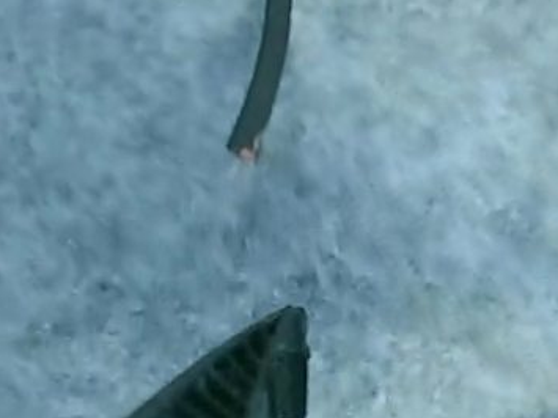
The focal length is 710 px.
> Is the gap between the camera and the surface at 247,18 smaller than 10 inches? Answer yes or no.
yes
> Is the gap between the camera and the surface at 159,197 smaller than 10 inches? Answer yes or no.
yes
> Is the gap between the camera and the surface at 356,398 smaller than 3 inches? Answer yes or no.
no
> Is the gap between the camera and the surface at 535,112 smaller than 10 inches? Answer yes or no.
yes
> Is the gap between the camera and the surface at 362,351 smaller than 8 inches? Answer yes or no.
yes
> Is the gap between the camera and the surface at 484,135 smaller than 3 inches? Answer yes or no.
no
